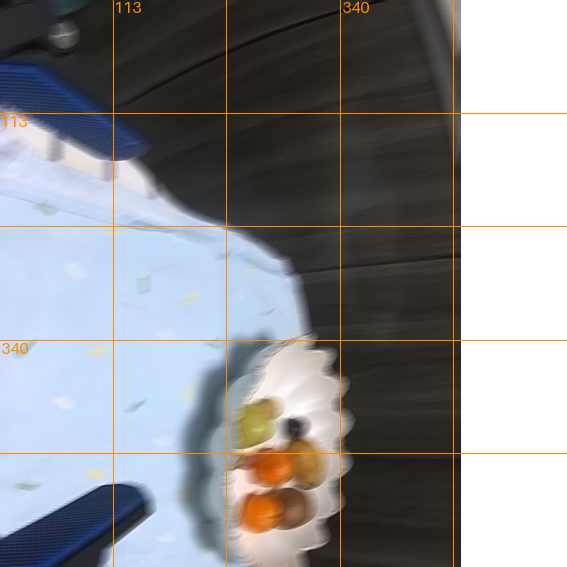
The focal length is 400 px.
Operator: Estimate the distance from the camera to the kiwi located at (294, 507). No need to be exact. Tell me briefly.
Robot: Around 42 centimetres.
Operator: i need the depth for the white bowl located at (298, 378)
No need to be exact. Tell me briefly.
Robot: 50 centimetres or so.
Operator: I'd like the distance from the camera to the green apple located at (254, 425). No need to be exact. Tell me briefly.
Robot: Depth: 38 centimetres.
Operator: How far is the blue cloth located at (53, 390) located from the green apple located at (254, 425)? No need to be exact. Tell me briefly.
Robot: About 21 centimetres.
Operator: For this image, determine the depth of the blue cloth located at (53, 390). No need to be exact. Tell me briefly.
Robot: Around 25 centimetres.
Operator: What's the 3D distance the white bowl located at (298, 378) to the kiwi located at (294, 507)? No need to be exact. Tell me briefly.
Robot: Approximately 17 centimetres.
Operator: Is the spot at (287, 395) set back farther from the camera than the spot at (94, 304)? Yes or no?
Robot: yes
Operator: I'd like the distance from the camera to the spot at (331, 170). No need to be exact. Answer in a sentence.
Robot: The depth is 57 centimetres.
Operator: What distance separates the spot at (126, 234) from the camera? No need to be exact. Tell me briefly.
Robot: Maybe 32 centimetres.
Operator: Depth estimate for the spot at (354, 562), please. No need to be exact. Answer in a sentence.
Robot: That's 54 centimetres.
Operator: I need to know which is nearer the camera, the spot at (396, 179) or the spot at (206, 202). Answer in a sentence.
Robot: That's the spot at (396, 179).
